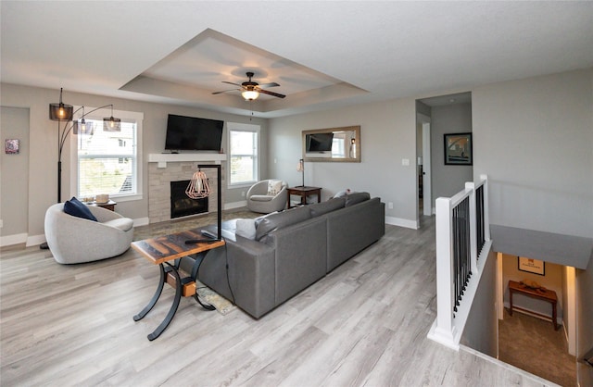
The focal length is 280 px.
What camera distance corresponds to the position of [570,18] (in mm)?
2322

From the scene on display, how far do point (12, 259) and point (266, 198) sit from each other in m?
4.29

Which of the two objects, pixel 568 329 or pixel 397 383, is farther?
pixel 568 329

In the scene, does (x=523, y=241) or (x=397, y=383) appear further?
(x=523, y=241)

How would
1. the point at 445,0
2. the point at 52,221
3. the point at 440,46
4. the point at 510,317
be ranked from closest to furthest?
the point at 445,0 < the point at 440,46 < the point at 52,221 < the point at 510,317

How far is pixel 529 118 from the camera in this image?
404 cm

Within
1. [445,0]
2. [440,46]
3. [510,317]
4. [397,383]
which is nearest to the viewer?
[397,383]

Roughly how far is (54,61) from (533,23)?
498cm

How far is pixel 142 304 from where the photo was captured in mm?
2627

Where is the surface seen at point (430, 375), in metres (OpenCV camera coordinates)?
(0.86, 1.16, 1.77)

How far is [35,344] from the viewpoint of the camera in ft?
6.75

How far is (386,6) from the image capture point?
6.98 feet

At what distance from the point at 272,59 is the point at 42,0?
98.2 inches

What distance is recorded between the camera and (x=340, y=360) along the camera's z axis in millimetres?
1898

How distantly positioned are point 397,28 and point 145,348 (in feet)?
10.9

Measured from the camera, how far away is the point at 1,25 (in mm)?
2393

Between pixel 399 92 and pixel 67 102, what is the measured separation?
222 inches

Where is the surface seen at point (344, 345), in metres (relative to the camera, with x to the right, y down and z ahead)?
(0.35, 1.13, 2.05)

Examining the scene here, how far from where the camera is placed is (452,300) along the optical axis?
2158 millimetres

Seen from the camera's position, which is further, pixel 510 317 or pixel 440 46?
pixel 510 317

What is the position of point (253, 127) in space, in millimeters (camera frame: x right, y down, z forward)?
(-1175, -1807, 7539)

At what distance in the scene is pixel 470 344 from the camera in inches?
102

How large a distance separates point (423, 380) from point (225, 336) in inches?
55.7
